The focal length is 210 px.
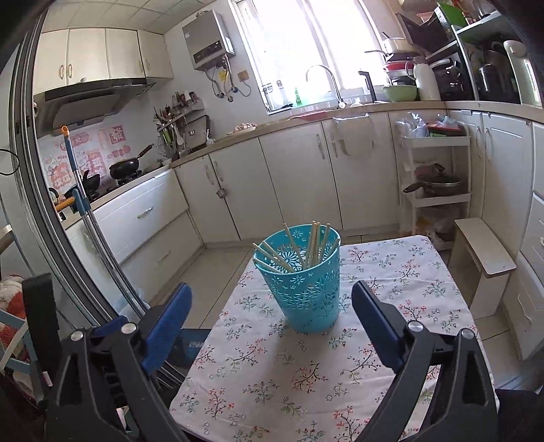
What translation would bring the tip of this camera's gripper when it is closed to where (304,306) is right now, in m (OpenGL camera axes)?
(0.046, -0.078, -0.162)

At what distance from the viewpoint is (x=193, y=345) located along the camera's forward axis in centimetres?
81.4

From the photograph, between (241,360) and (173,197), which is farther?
(173,197)

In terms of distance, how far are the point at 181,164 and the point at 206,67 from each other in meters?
0.920

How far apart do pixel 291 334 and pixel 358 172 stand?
961 millimetres

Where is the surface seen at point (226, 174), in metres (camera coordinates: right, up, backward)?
(-0.296, 0.346, -1.292)

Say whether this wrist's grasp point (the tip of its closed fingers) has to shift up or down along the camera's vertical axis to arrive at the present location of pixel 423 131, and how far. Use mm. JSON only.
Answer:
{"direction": "up", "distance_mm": 438}

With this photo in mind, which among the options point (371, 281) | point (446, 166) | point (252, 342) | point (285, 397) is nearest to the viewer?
point (285, 397)

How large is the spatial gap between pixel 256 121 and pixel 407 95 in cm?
117.9

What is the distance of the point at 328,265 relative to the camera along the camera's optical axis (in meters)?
0.265

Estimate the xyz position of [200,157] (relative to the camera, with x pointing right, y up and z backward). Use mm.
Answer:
(-474, 467, -1275)

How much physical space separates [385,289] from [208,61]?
1870 mm

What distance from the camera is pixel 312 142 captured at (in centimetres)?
104.4

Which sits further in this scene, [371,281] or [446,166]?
[446,166]

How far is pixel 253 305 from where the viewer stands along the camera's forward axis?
43.1 cm

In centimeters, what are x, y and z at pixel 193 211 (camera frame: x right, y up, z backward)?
(-60.2, 13.1, -152.0)

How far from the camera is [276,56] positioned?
128.6 centimetres

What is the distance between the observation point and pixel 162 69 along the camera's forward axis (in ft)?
4.373

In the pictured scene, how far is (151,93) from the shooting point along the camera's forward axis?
4.999 feet

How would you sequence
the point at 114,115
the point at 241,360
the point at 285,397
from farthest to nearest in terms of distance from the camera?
the point at 114,115 → the point at 241,360 → the point at 285,397

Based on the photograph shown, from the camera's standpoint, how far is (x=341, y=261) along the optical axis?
47.4cm

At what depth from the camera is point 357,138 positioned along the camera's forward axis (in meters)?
0.851

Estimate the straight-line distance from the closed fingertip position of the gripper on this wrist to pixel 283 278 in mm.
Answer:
142

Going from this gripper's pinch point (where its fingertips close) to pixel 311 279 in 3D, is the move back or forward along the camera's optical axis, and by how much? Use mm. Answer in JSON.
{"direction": "forward", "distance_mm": 135}

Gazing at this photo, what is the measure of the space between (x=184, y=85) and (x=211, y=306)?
1900mm

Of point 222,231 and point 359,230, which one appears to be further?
point 222,231

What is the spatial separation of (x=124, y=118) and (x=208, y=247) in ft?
4.954
